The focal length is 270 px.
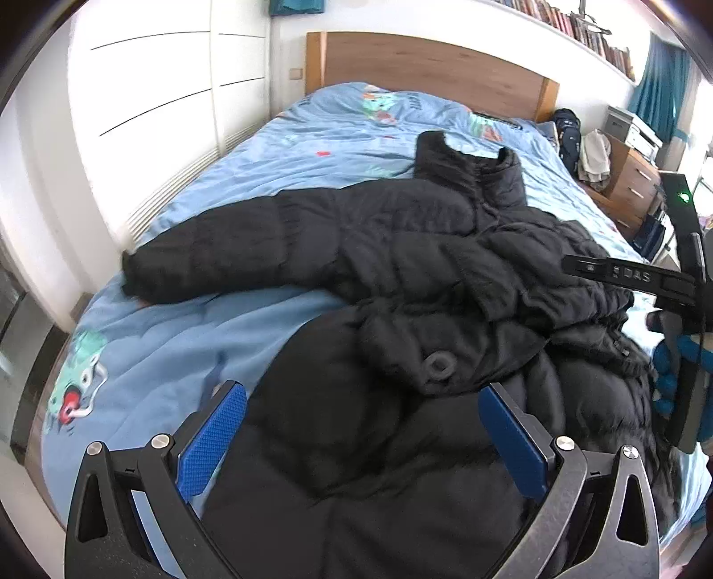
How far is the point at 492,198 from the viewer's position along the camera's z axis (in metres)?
0.46

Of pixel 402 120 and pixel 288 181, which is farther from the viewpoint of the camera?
pixel 402 120

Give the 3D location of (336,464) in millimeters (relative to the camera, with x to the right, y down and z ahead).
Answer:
(-18, 124, 184)

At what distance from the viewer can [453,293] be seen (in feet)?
1.01

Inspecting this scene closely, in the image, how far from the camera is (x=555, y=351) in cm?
24.1

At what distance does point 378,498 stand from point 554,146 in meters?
1.76

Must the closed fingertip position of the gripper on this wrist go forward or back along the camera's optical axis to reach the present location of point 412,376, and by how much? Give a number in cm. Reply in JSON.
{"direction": "forward", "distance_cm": 7.8}

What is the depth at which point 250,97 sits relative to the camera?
3.750ft

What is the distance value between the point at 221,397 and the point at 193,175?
1.17 meters

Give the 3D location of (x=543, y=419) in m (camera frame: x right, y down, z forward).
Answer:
(0.161, 0.103, 0.188)

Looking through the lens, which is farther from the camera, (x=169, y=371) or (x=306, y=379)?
(x=169, y=371)

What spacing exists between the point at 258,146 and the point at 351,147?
285 millimetres

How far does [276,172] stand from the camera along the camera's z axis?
0.57m

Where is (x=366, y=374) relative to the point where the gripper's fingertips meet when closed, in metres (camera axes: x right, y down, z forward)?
(0.005, 0.024, 0.090)

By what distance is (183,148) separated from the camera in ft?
2.56

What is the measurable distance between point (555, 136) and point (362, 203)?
1.52 meters

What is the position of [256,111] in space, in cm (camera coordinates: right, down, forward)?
(-62.1, -113.5, 126.0)

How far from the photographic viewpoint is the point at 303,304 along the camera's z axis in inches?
12.34

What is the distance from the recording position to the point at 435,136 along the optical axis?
0.51 metres

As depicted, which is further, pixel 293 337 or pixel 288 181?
pixel 288 181

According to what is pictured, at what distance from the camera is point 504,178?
460 millimetres

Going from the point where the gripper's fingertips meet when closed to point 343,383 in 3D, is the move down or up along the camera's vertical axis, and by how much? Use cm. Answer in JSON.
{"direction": "down", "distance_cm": 2.9}

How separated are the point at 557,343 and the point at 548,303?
0.04 metres

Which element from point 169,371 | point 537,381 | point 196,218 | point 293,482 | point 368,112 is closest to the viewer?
point 293,482

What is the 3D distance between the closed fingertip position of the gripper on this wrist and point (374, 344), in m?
0.08

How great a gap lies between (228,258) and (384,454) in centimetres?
28.1

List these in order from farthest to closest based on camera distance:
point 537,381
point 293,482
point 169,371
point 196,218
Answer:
point 196,218 > point 169,371 > point 537,381 > point 293,482
